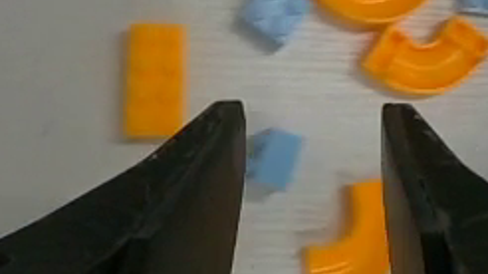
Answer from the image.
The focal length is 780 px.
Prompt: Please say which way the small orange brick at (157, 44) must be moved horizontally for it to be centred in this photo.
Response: right

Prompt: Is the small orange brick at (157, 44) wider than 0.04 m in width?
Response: nope

